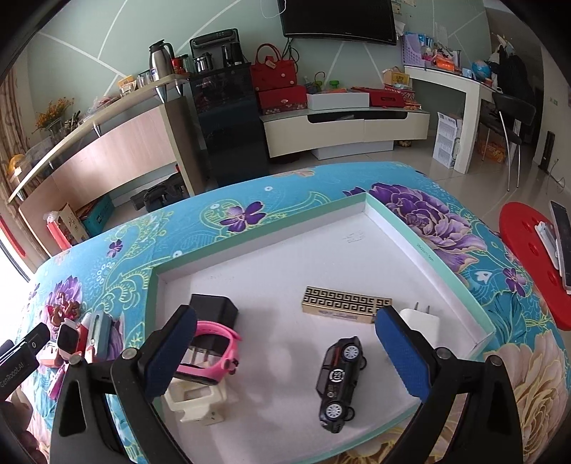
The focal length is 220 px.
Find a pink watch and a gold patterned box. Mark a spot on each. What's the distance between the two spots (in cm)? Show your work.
Pink watch: pixel (211, 352), depth ≈ 16.1 cm
Gold patterned box: pixel (344, 303), depth ≈ 18.0 cm
Gap in the image plane ≈ 12.0 cm
Depth gap = 18.0 - 16.1 = 1.9 cm
Distance = √(gap in the image plane² + depth gap²) = √(12.0² + 1.9²) = 12.1 cm
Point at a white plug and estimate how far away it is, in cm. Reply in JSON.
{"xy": [419, 323], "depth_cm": 14.1}
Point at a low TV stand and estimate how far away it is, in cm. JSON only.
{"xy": [343, 125], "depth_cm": 118.0}
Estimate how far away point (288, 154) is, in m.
1.361
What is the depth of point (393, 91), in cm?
123.1
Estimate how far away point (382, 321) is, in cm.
10.0
